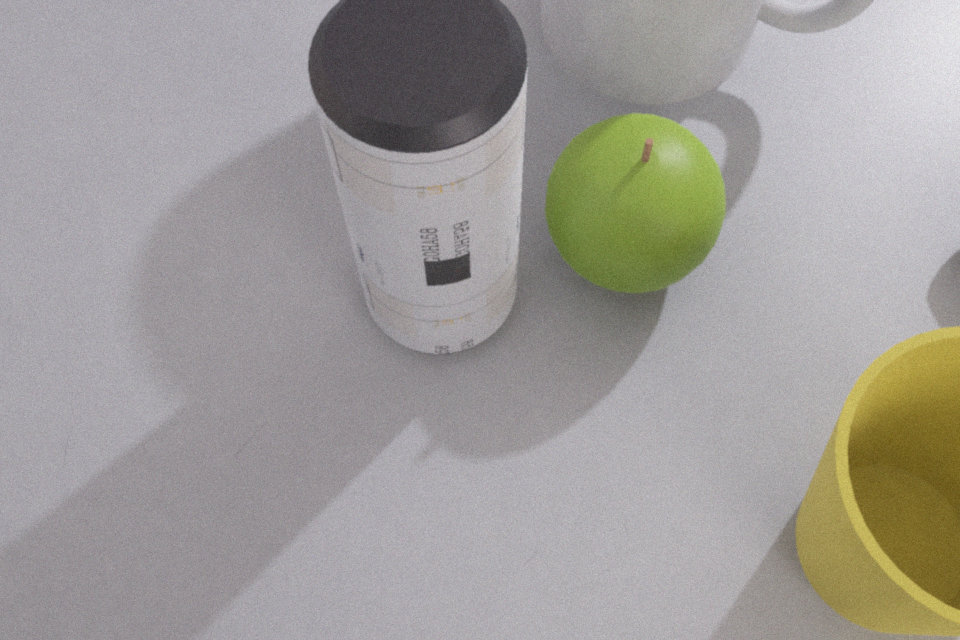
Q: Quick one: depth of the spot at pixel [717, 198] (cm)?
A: Around 34 cm.
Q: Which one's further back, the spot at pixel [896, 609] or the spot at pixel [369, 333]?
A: The spot at pixel [369, 333].
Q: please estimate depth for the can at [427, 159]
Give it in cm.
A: Around 25 cm.
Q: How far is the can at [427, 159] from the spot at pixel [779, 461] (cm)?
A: Around 17 cm.
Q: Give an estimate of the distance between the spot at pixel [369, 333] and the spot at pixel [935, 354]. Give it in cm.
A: Around 18 cm.
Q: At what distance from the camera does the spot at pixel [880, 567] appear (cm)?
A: Around 25 cm.
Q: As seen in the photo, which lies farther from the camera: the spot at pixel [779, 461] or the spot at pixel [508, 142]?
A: The spot at pixel [779, 461].
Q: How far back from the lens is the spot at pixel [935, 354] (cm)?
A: Around 28 cm.
